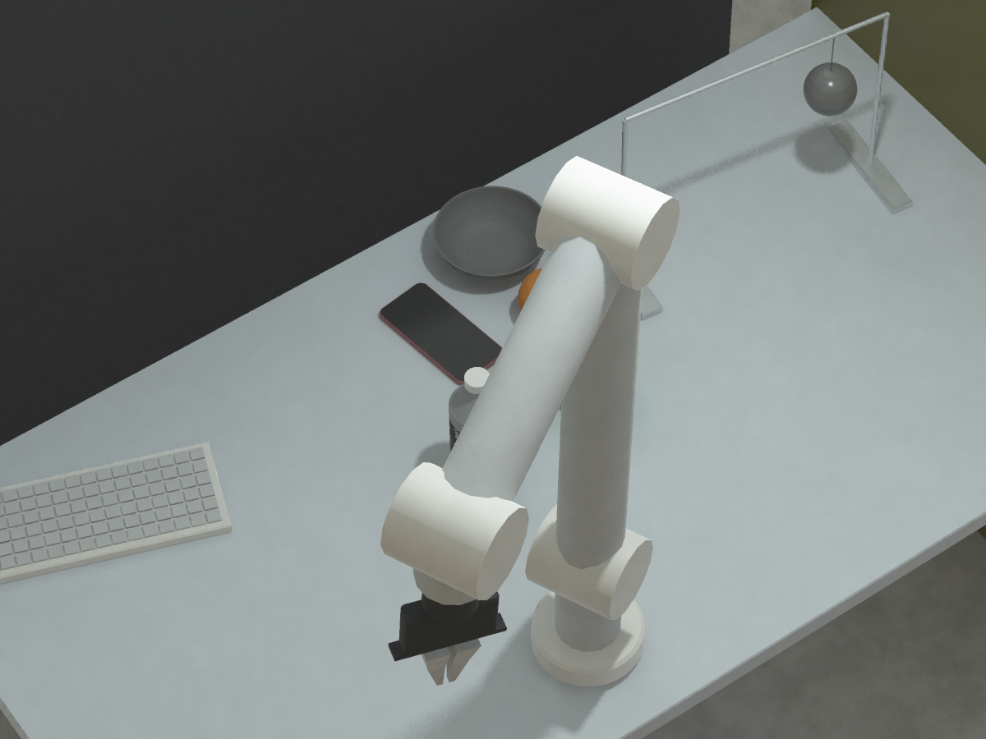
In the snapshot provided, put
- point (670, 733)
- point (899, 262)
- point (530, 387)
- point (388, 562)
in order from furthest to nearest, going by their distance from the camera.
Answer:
point (670, 733) → point (899, 262) → point (388, 562) → point (530, 387)

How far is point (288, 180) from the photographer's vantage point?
425.6 centimetres

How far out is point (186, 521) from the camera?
12.567 feet

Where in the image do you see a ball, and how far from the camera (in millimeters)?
[830,89], 3973 millimeters

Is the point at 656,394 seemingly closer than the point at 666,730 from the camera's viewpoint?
Yes

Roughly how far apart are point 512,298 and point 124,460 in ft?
1.75

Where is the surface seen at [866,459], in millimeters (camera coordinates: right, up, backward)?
(449, -108, -3894)

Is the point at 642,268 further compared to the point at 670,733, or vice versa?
the point at 670,733

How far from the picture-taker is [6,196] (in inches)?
155.10

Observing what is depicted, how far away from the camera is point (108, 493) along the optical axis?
3.86m

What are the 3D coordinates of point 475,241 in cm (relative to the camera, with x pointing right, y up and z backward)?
(-2.2, 16.2, -410.6)

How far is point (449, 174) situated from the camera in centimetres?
446.5

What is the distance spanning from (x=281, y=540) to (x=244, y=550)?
4.5 centimetres

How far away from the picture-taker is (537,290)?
10.335 feet

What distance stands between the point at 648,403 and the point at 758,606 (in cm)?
32.0

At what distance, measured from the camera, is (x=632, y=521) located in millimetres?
3842

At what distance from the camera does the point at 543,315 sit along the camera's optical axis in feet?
10.28

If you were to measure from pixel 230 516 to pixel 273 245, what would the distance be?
0.59m

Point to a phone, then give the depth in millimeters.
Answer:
(440, 332), 4012 millimeters
